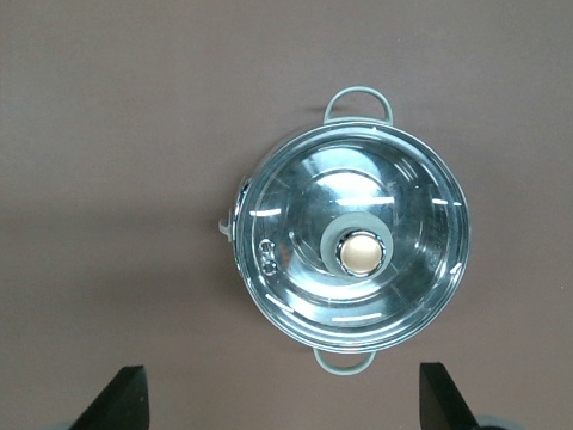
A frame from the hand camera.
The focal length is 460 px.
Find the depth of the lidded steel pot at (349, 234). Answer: 42.5 cm
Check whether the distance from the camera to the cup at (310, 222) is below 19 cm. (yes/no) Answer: No cup in view, so I can't say.
